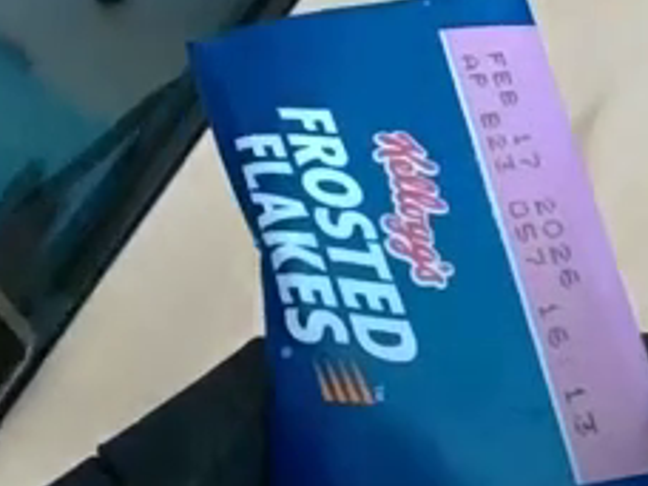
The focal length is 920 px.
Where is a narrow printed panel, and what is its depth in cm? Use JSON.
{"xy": [561, 257], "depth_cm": 9.5}
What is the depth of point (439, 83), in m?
0.106
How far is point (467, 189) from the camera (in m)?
0.098
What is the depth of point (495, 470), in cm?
8.4
